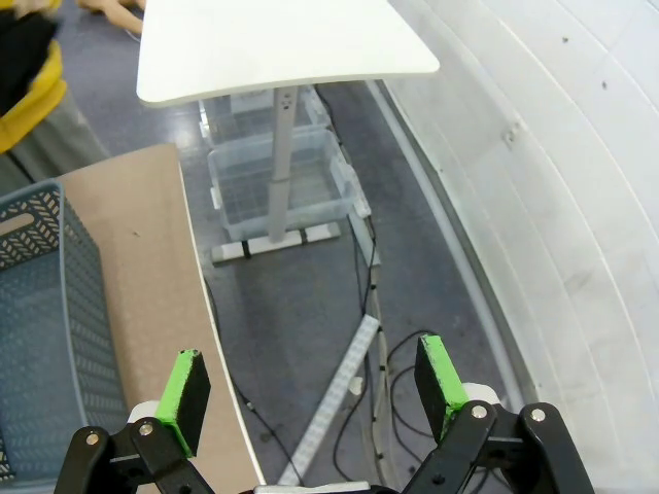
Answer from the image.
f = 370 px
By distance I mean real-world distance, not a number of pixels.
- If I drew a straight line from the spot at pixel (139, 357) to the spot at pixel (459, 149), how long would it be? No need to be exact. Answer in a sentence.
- A string stretched from the spot at pixel (139, 357) to the spot at pixel (459, 149) would measure 136cm.
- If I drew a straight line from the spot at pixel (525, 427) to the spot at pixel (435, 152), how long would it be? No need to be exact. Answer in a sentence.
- A string stretched from the spot at pixel (525, 427) to the spot at pixel (435, 152) would measure 163cm.
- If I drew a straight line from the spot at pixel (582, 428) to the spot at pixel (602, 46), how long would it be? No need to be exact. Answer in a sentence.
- A string stretched from the spot at pixel (582, 428) to the spot at pixel (602, 46) would measure 118cm.
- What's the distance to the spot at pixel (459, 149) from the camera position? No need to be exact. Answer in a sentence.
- The camera sees the spot at pixel (459, 149) at a depth of 139cm.
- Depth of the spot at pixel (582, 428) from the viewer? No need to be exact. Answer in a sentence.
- The estimated depth of the spot at pixel (582, 428) from the camera is 98cm.
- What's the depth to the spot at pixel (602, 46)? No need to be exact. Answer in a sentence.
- The depth of the spot at pixel (602, 46) is 64cm.
